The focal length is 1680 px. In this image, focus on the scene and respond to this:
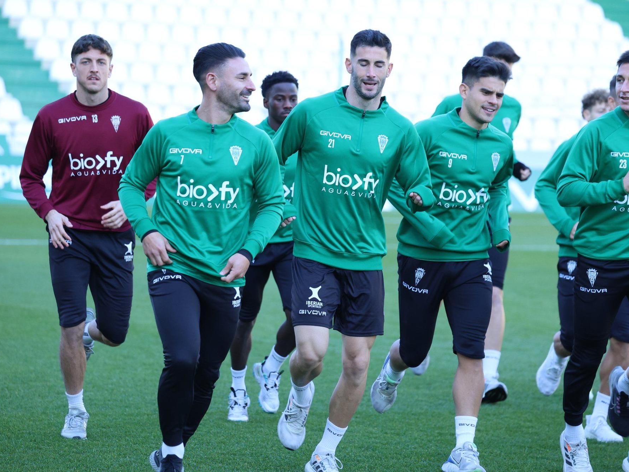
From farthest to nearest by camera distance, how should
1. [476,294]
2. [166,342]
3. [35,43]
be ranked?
1. [35,43]
2. [476,294]
3. [166,342]

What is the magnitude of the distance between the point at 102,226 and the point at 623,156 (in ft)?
10.4

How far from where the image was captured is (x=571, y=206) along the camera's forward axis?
9.19 metres

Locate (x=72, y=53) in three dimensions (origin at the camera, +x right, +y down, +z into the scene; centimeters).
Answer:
(-150, -113, 1040)

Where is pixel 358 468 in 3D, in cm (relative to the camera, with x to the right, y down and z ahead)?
(24, 127, 919)

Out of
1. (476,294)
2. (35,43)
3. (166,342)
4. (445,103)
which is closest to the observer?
(166,342)

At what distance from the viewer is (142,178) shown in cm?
824

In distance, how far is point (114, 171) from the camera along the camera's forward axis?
33.4 feet

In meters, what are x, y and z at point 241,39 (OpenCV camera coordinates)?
(-2.42, -6.48, 55.41)

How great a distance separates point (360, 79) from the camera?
29.9 ft

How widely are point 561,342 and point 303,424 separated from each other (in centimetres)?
331

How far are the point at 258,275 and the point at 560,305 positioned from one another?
2.18m

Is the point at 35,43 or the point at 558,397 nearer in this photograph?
the point at 558,397

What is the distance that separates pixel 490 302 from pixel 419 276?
0.47 m

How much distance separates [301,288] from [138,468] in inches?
50.7

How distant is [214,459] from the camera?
9227 mm

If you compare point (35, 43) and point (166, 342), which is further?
point (35, 43)

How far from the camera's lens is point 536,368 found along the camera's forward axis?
1471 centimetres

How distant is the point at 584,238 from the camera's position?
9295 millimetres

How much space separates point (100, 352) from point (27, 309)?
3.69 meters

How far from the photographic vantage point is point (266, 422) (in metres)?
11.0

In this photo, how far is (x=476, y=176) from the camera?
9874mm

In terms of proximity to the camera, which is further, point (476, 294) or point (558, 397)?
point (558, 397)
